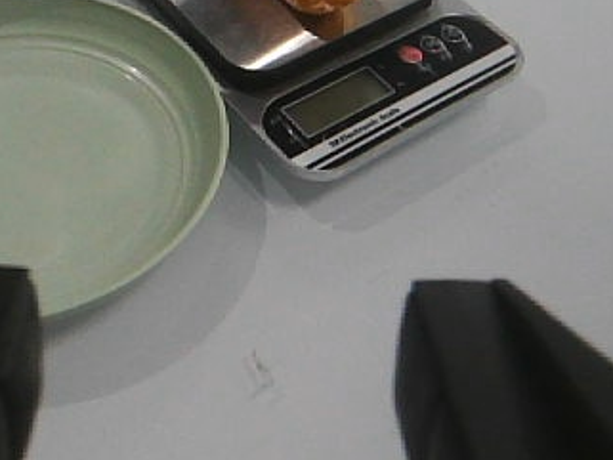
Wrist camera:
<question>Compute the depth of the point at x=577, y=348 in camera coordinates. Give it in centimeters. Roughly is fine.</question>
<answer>Estimated at 10cm.</answer>
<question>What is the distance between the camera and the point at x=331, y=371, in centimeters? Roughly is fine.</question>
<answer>It's about 38cm away.</answer>
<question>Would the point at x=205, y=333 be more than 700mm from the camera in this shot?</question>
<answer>Nope.</answer>
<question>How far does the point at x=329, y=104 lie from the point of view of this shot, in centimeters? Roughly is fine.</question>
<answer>About 44cm from the camera.</answer>
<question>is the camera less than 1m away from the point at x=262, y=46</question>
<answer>Yep.</answer>
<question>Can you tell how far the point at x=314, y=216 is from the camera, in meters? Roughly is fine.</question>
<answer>I'd say 0.43m.</answer>
